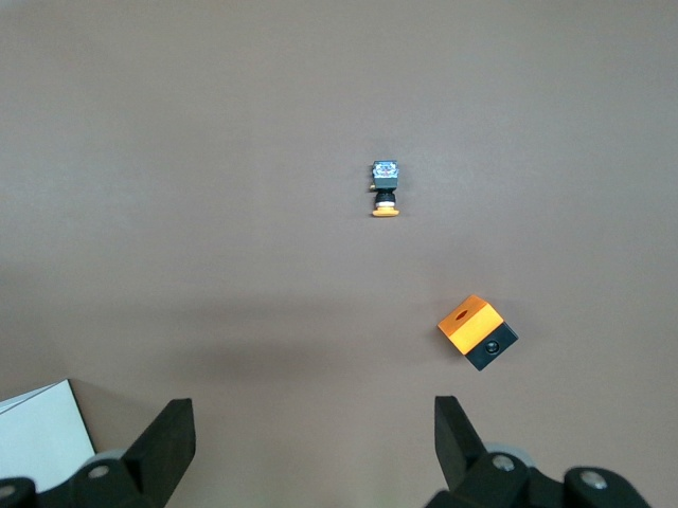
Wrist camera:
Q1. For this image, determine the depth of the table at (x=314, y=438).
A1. Depth: 25.4 in.

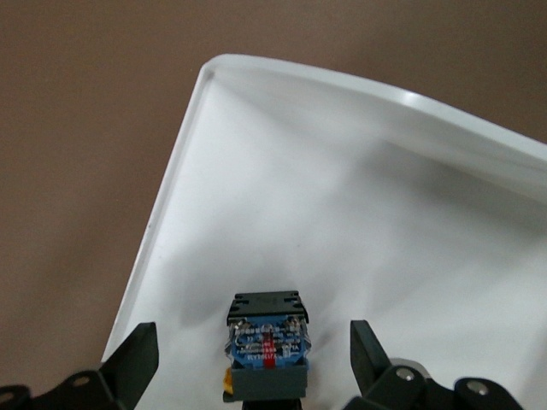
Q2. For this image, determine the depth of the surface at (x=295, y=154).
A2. Depth: 6.7 in.

